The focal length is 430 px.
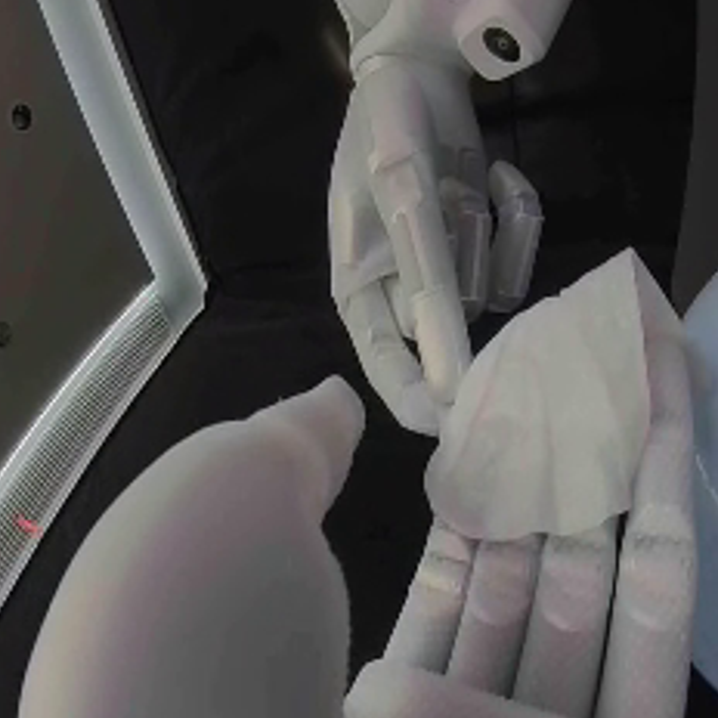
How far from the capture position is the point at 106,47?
3.898 ft

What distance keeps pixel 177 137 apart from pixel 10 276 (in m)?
0.67

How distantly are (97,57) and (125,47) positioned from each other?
99 millimetres

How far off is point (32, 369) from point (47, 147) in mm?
565

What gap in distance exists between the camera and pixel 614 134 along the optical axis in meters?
0.93

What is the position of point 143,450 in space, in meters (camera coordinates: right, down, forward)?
(-0.680, 0.208, 1.205)

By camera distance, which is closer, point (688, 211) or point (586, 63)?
point (688, 211)

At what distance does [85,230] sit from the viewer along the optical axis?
121.7 centimetres

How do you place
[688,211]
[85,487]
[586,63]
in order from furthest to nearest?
[85,487]
[586,63]
[688,211]

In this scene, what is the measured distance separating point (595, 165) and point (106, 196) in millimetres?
1484

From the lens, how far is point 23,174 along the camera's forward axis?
1015 mm

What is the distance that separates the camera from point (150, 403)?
1355 mm

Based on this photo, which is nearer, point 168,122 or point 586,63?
point 586,63

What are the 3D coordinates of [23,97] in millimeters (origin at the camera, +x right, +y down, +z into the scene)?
(-992, -699, 979)

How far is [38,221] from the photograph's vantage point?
1076 millimetres

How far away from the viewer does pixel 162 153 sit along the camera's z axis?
141.4 cm

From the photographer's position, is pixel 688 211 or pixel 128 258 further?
pixel 128 258

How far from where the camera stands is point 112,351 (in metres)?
1.32

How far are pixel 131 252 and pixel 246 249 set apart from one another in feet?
1.38

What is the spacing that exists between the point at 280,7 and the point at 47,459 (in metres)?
1.29

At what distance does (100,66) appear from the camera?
1187mm

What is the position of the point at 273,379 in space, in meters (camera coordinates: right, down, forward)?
(-0.256, 0.045, 1.252)

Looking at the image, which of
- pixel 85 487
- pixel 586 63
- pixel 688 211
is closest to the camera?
pixel 688 211
